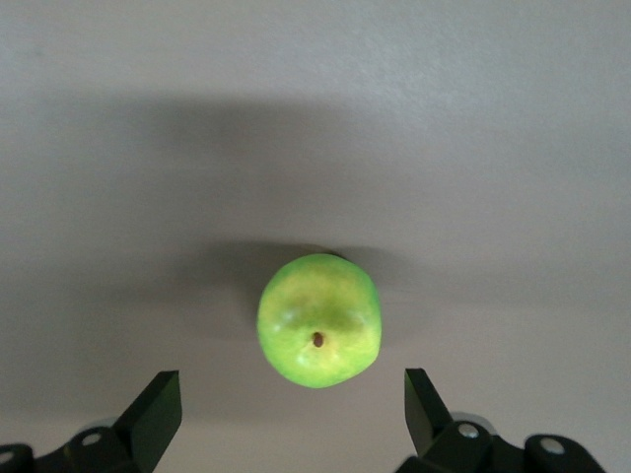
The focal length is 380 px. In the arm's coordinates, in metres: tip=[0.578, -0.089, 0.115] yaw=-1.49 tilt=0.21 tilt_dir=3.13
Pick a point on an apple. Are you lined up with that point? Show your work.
Apple: at (319, 321)
Where the gripper would land: (299, 314)
Error right in the picture: about 0.012 m
Error up in the picture: about -0.004 m
Picture right, in the arm's axes = (cos(yaw), sin(yaw)) = (cos(-1.49), sin(-1.49)) = (0.081, -0.997)
Picture up, in the arm's axes = (-sin(yaw), cos(yaw)) = (0.997, 0.081)
Move = error right * picture right + error up * picture up = 0.012 * (0.081, -0.997) + (-0.004) * (0.997, 0.081) = (-0.003, -0.012) m
Target = tip + move = (0.578, -0.089) + (-0.003, -0.012) = (0.575, -0.101) m
Distance to move = sqrt((-0.003)^2 + (-0.012)^2) = 0.012 m
Lined up (within 0.02 m)? 0.012 < 0.02, so yes
